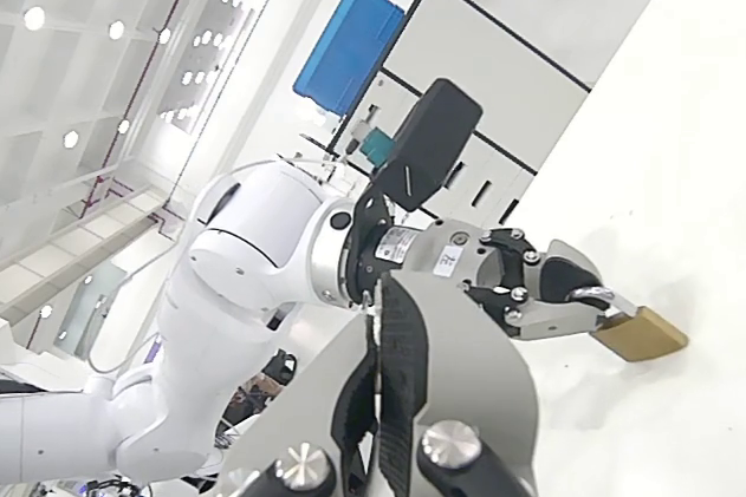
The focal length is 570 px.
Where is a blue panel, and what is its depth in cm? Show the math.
Pixel: (350, 41)
Opposite edges: (322, 34), (378, 66)
Size in the image = √((378 − 322)² + (66 − 34)²) = 64 px
Real size ≈ 22.4 cm
Depth = focal length × real size ÷ size in the image = 570 × 22.4 ÷ 64 = 199.5 cm
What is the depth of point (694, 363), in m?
0.296
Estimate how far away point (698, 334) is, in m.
0.303
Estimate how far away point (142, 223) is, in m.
5.996
